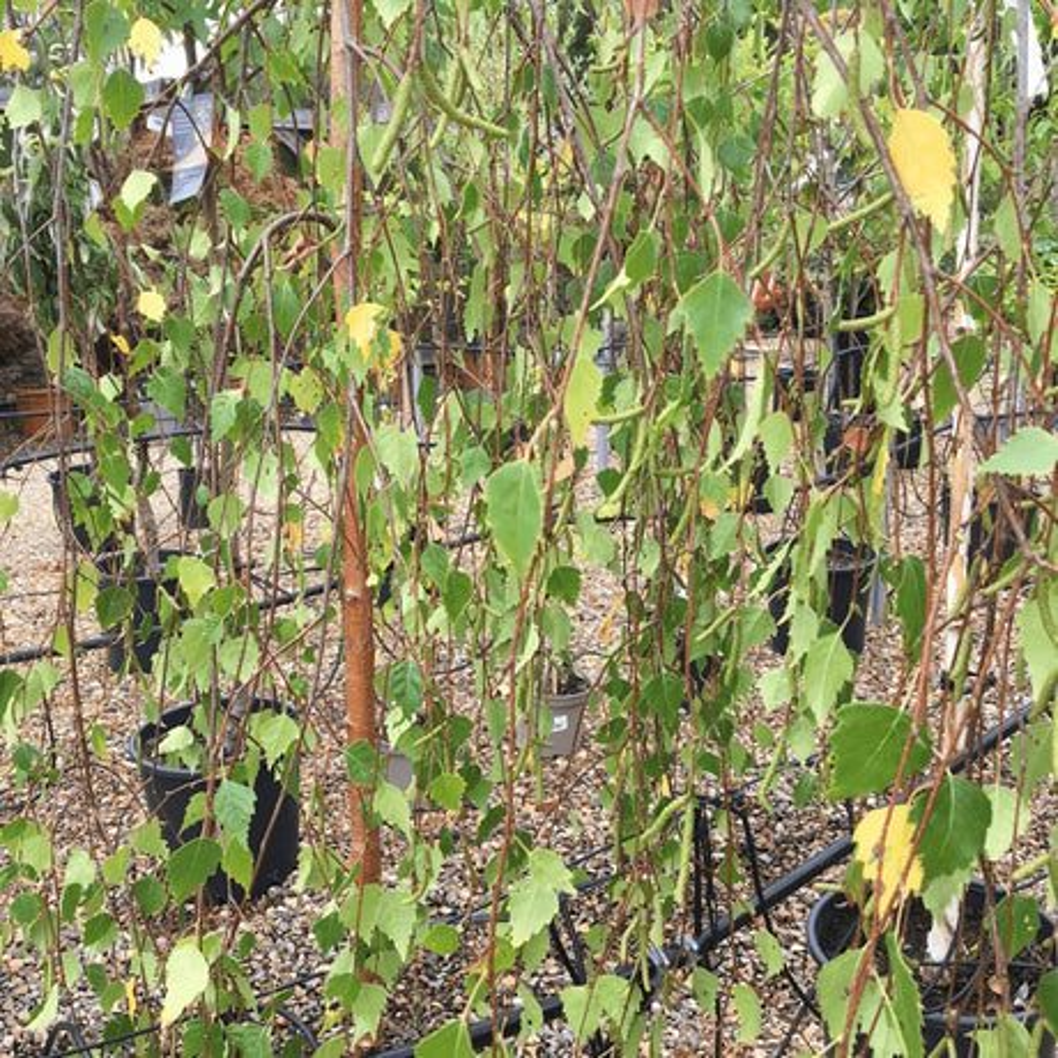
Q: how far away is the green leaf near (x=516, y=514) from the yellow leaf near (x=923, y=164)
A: about 24.6 cm
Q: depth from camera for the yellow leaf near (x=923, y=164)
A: about 80.9 cm
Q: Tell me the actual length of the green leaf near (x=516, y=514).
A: about 5.2 cm
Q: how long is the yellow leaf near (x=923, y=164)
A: about 5.5 cm
